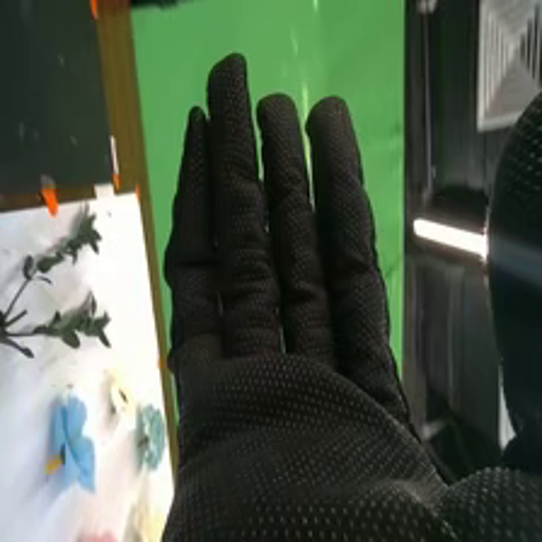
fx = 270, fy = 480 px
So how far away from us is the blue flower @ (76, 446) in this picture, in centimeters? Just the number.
22.9

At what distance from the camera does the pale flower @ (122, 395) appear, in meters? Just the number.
0.316

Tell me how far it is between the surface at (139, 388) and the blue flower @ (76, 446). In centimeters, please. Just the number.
13.3

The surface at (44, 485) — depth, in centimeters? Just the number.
19.3

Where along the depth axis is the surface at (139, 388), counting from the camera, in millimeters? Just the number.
362

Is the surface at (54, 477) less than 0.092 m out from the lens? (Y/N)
N

